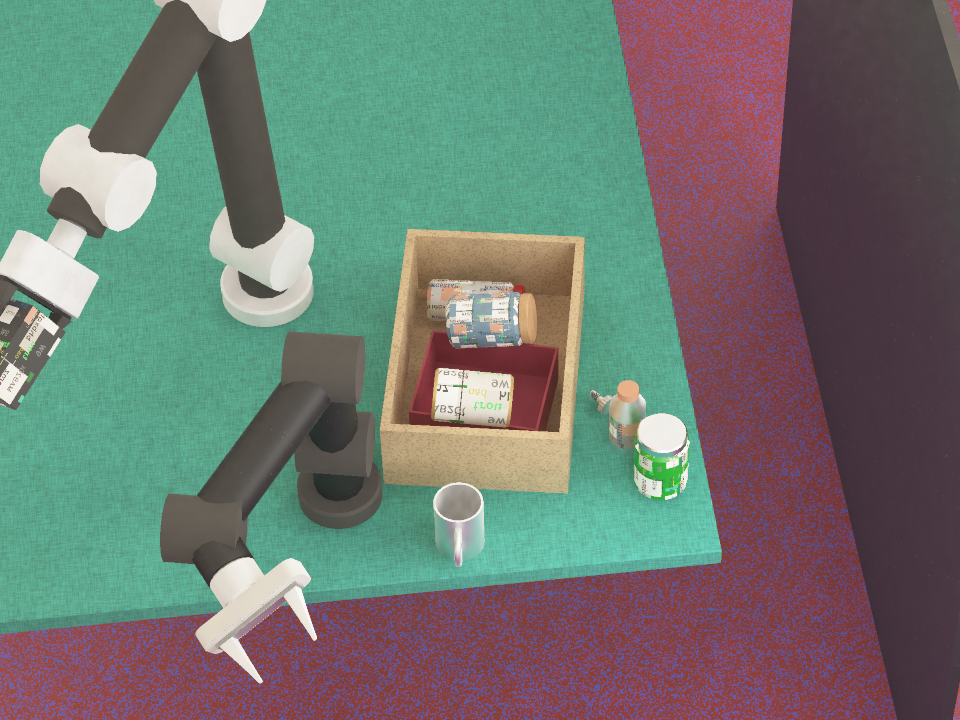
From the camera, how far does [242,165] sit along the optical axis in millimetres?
3960

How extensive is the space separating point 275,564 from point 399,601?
915 millimetres

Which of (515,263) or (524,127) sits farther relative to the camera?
(524,127)

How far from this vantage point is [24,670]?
4.741 m

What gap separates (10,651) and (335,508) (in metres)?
1.056

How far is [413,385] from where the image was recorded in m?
4.118

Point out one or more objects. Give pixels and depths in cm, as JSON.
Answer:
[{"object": "jar", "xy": [661, 456], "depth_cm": 389.9}, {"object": "can", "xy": [472, 397], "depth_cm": 392.6}]

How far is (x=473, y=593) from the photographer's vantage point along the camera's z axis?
482.1 cm

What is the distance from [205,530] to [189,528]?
0.021m

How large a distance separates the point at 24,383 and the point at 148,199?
0.299m

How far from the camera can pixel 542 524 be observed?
3.953m

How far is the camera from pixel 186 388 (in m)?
4.129

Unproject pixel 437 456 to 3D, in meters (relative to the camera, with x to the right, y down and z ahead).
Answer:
(-0.059, 0.134, 3.949)

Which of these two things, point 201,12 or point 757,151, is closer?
point 201,12

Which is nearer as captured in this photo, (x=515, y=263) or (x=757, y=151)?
(x=515, y=263)

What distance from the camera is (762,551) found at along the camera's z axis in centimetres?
486.3

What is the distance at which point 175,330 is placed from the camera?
4.202m

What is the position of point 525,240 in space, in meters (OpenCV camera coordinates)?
(0.066, -0.174, 4.139)
